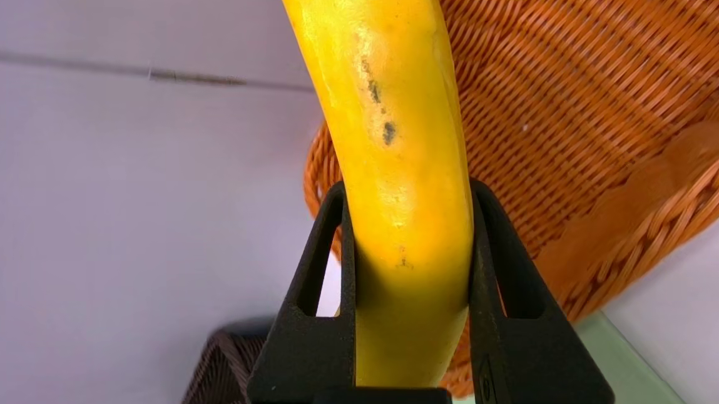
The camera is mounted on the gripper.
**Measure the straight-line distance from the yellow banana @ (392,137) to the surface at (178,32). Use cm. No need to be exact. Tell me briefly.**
Close to 17 cm.

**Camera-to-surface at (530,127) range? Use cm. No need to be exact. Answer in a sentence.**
I'd say 26 cm.

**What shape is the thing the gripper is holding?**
It is long and gently curved, with a rounded end.

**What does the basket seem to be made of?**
Woven wicker or a similar material

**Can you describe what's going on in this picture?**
A black gripper is holding a yellow object with a few dark marks on it. Behind it is a brown woven basket resting on a pale surface. Something dark and textured peeks in near the bottom left.

